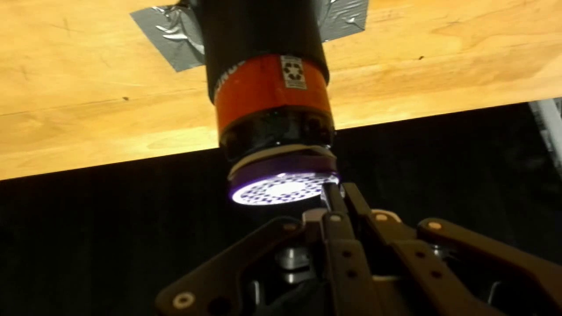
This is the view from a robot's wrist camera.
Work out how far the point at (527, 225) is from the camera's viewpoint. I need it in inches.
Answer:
About 29.9 inches.
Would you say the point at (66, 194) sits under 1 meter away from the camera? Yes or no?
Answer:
Yes.
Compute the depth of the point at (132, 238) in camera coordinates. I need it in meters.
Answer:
About 0.742 meters.
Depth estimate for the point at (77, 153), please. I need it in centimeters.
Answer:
About 41.0 centimeters.
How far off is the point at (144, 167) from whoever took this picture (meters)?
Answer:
About 0.779 meters.
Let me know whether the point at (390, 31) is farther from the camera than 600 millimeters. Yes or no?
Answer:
No.
